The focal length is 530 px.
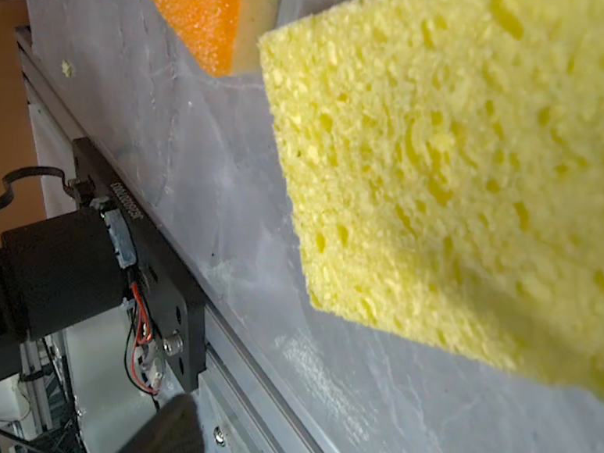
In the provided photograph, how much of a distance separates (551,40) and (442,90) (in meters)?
0.025

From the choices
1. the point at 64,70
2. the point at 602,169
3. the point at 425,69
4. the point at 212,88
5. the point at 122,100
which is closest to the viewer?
the point at 602,169

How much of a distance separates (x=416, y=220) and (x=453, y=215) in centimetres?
1.2

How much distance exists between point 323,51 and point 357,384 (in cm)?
11.1

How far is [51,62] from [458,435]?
17.27 inches

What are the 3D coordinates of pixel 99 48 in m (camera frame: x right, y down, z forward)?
(-0.122, -0.105, 0.343)

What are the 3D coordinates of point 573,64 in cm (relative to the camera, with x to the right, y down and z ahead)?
(4.1, -2.3, 7.2)

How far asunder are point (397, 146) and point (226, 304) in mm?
178

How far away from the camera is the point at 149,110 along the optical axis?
0.296 m

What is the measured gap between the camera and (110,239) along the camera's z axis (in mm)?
354

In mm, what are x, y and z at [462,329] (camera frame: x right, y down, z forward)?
(34, 20, 112)

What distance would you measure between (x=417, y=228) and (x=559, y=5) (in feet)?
0.183

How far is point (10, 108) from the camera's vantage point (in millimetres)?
615

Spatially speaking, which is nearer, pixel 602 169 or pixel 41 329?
pixel 602 169

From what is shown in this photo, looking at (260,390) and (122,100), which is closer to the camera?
(260,390)

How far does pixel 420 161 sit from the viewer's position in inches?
4.27

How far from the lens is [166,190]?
0.305 m

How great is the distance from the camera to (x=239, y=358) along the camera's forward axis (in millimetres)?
284

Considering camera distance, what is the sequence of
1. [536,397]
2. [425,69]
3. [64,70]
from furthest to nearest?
[64,70] → [536,397] → [425,69]

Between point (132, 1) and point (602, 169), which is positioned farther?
point (132, 1)

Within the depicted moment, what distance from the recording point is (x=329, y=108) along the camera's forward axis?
0.427 feet

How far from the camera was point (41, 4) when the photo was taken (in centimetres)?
44.7

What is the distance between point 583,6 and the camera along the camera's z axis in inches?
2.67
